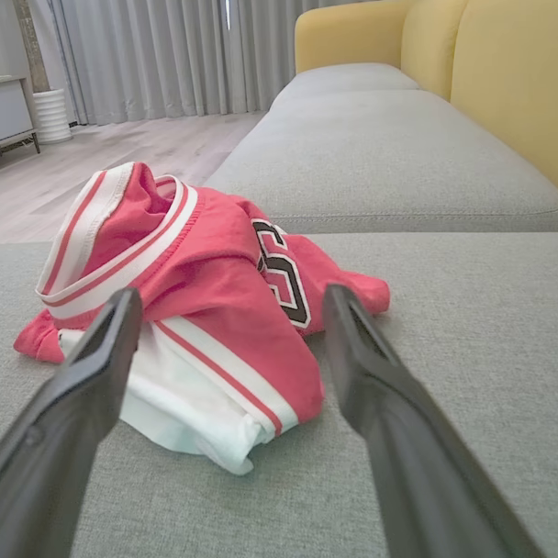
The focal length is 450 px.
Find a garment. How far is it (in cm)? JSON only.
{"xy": [197, 300], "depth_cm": 22.5}
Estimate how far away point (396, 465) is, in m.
0.068
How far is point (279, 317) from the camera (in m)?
0.227
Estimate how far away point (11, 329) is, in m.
0.344
